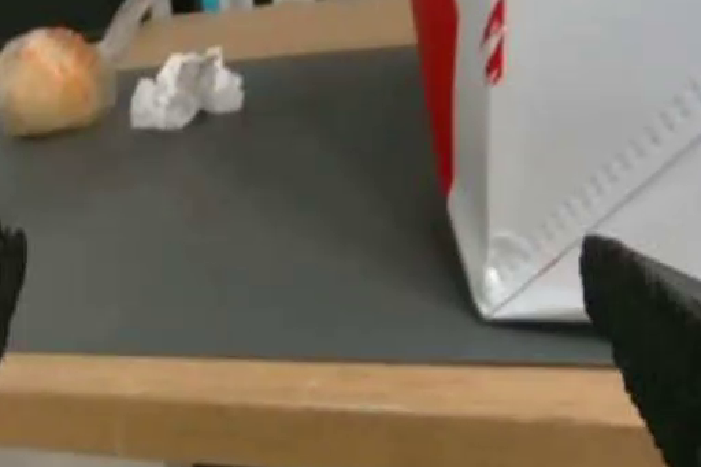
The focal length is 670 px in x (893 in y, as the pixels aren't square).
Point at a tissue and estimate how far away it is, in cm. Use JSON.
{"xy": [192, 85], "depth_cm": 49.2}
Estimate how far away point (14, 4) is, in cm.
84.1
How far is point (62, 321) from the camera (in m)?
0.299
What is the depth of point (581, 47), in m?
0.214
